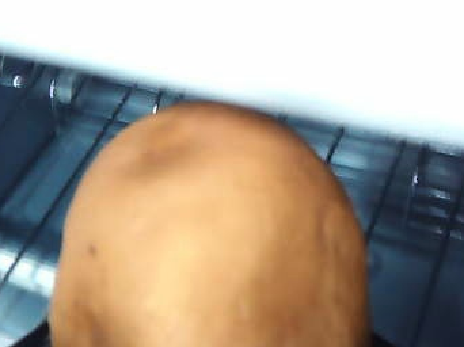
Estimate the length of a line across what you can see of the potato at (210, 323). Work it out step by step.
Physical size ~ 5.5 cm
Edges: (50, 323), (368, 323)
Size in the image = 368 - 50 = 318 px
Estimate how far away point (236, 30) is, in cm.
7.2
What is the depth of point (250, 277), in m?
0.087
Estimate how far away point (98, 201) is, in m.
0.098
